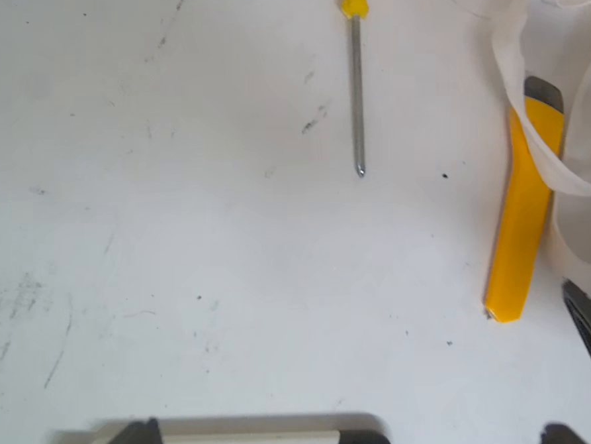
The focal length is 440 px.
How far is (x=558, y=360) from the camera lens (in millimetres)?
271

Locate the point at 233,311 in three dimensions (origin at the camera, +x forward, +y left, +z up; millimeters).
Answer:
(240, 30, -43)

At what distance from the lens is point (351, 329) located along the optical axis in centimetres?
25.0

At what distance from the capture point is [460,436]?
0.253m

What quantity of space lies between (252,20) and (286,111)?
5.5 cm

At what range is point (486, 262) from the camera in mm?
271

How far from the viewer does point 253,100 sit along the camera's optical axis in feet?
0.841

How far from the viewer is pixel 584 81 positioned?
30.3 centimetres

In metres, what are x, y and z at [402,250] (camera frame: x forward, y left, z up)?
(0.261, -0.065, -0.015)

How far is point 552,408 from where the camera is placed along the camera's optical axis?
0.874 ft

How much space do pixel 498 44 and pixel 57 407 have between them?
1.036 feet

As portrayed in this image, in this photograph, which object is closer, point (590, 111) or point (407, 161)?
point (407, 161)

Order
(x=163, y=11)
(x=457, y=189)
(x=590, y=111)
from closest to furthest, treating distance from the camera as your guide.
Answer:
(x=163, y=11) < (x=457, y=189) < (x=590, y=111)

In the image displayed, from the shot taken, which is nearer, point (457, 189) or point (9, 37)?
point (9, 37)

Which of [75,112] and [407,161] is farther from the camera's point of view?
[407,161]

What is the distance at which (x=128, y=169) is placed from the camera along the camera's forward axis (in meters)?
0.239

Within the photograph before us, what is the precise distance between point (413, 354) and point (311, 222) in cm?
9.3

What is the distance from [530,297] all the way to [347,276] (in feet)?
0.410

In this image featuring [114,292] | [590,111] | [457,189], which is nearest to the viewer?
[114,292]

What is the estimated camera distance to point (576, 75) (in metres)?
0.308

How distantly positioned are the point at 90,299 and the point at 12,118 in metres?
0.091

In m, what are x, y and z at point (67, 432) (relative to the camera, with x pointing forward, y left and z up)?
(0.220, 0.101, -0.088)

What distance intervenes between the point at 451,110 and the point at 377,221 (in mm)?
90
